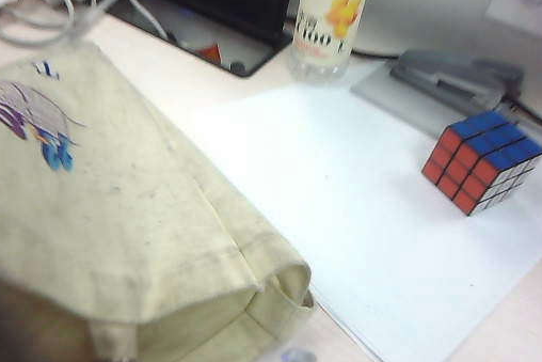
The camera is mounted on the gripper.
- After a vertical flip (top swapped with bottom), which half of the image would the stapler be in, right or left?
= right
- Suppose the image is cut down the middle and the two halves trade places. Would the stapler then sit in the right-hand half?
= no
